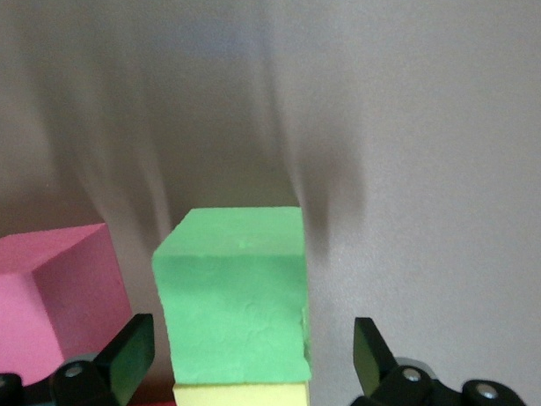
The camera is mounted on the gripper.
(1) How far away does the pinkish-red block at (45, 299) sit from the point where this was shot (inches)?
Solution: 5.5 in
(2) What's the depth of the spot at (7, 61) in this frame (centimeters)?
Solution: 17.0 cm
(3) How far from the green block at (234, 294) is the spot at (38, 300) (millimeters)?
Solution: 81 mm
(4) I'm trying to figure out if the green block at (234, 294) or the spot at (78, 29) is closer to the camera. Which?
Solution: the green block at (234, 294)
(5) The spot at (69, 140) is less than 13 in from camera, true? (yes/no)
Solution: yes
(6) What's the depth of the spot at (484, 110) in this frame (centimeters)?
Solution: 16.6 cm
